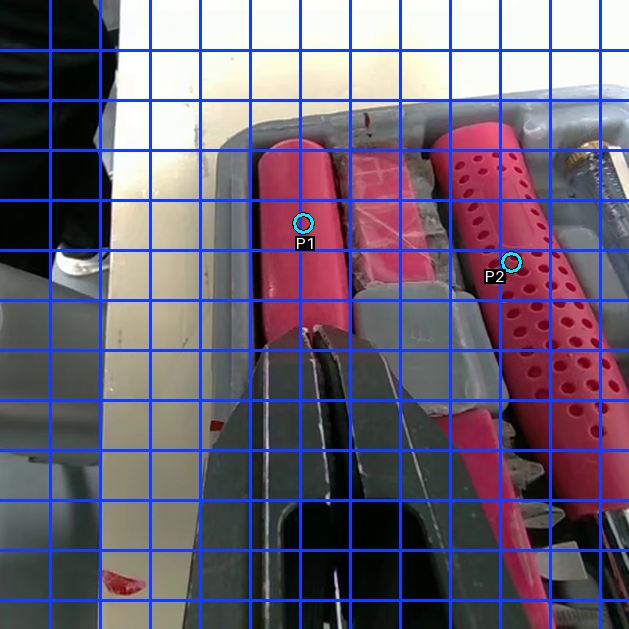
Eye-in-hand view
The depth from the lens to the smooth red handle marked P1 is 12.4 centimetres.
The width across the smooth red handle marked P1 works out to 2.0 centimetres.
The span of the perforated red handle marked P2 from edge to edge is 2.1 centimetres.
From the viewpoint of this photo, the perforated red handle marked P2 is 11.4 centimetres away.
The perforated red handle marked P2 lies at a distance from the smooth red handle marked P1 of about 4.8 centimetres.
